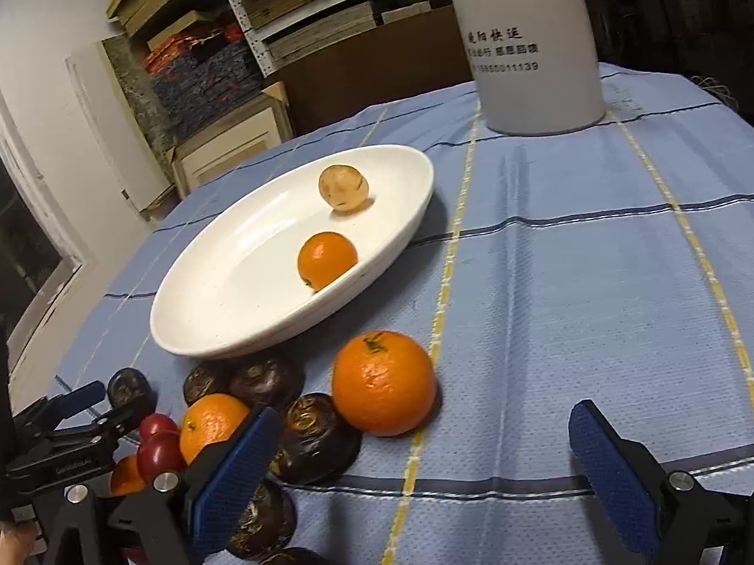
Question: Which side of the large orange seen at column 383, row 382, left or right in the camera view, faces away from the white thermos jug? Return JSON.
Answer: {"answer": "left"}

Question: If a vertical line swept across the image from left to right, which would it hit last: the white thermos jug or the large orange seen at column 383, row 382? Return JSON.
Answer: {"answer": "the white thermos jug"}

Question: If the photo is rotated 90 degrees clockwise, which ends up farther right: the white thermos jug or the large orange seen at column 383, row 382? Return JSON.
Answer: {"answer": "the white thermos jug"}

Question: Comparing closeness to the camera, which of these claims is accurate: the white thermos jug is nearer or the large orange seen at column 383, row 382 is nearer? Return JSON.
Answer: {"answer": "the large orange is nearer"}

